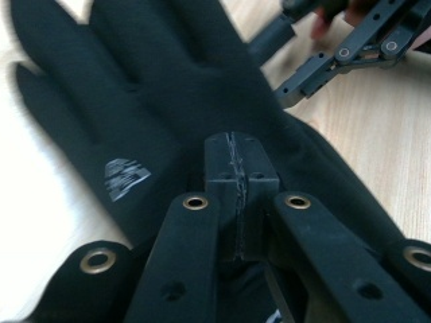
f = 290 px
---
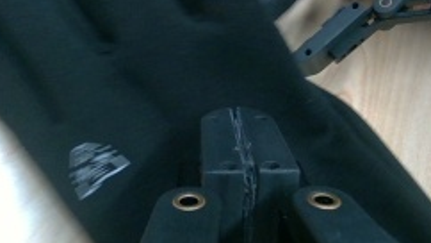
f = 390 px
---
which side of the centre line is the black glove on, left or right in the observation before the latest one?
Left.
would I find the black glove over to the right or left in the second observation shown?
Left.
